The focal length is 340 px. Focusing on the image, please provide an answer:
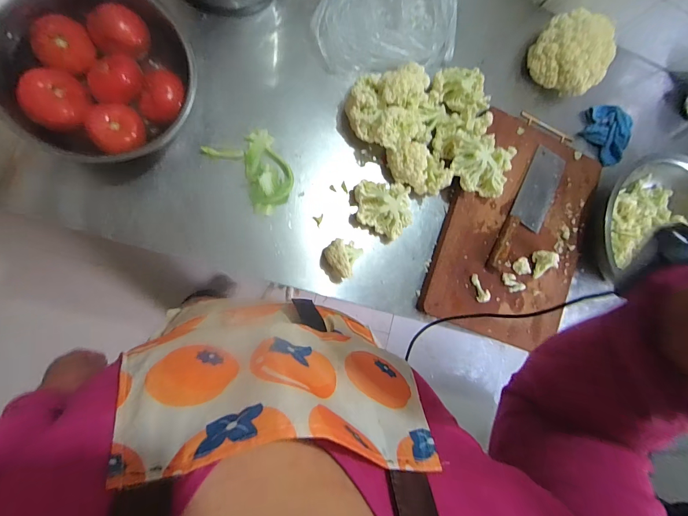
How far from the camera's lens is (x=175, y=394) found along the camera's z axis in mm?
248

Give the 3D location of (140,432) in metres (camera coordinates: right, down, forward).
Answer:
(-0.131, 0.112, 0.220)

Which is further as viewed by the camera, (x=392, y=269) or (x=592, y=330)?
(x=392, y=269)

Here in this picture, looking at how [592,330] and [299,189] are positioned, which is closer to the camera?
[592,330]

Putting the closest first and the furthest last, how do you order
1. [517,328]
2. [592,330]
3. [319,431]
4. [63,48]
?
[319,431], [592,330], [63,48], [517,328]

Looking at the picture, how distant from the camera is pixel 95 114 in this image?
1.778 feet

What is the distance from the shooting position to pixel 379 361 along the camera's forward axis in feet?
1.104

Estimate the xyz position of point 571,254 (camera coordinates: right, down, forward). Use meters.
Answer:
(0.523, -0.009, 0.782)

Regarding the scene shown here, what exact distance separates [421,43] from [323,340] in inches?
24.64

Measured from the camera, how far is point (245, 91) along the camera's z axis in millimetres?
649

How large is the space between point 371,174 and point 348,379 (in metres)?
0.504

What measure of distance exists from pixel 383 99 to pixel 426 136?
0.432ft

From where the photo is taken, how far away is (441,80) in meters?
0.691

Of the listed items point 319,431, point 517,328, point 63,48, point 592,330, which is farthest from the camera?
point 517,328

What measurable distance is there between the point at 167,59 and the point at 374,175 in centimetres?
42.0

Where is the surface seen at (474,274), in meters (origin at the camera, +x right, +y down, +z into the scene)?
(0.277, 0.034, 0.722)

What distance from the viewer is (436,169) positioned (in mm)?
695

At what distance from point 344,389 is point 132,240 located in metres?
0.515

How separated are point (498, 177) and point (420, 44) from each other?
30.6 centimetres

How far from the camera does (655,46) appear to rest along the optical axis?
2.800 feet

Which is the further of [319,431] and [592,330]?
[592,330]

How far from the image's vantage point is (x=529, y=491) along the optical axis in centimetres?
24.2

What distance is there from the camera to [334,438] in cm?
21.9
